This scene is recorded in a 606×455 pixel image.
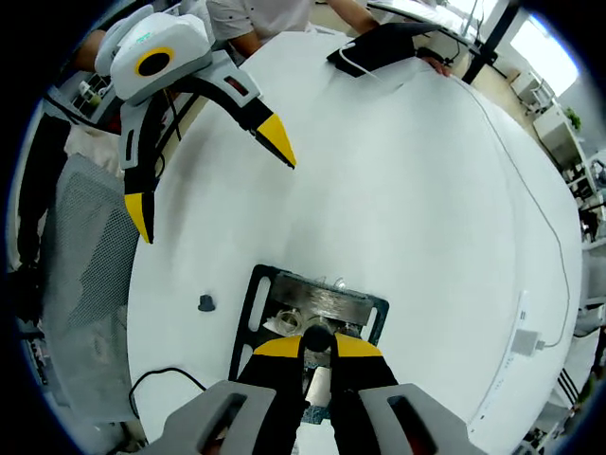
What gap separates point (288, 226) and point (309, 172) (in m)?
0.063

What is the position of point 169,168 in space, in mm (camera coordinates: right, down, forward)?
(-198, -98, 214)

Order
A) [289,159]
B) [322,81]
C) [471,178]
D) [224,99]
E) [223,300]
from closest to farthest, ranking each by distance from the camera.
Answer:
[224,99] → [289,159] → [223,300] → [471,178] → [322,81]

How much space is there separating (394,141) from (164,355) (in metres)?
0.403

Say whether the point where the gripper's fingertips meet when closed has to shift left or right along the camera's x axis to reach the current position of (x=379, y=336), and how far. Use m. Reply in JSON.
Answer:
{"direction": "right", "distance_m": 0.063}

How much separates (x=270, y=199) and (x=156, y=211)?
0.160 meters

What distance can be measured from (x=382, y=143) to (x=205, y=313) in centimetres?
28.2

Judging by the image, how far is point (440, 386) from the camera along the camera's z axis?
0.539 feet

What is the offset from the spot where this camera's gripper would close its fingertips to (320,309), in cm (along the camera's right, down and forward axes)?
(0.2, -1.0, 1.8)

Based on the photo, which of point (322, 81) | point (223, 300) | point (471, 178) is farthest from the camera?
point (322, 81)

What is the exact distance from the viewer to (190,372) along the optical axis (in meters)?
0.171

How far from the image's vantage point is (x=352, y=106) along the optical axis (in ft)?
0.743

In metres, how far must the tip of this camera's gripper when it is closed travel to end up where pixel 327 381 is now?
0.070

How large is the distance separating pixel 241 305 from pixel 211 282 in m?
0.042

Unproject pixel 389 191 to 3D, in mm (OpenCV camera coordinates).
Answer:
(85, -52, 205)

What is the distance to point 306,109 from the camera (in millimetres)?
225

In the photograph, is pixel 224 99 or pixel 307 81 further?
pixel 307 81

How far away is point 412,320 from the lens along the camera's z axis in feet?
0.595

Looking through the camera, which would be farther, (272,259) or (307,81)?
(307,81)

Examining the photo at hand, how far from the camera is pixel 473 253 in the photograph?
19.2 centimetres

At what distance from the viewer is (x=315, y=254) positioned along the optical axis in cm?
19.4

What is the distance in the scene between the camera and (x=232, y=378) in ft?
0.547

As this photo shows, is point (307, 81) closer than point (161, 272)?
No

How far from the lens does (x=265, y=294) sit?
18.6cm

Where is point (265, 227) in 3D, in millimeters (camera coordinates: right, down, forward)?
(-47, -12, 199)

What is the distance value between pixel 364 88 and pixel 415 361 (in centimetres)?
37.2

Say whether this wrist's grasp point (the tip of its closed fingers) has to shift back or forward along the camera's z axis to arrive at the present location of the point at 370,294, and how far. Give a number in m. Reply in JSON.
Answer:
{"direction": "forward", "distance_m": 0.061}
